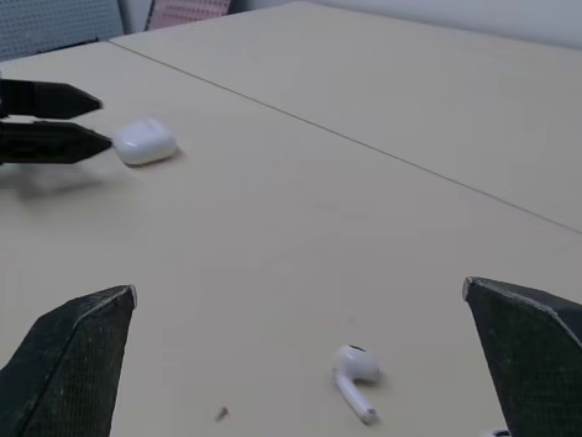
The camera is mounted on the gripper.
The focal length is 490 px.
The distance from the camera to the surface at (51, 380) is 61 mm.
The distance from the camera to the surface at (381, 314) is 229 mm.
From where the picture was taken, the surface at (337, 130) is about 421 mm away.
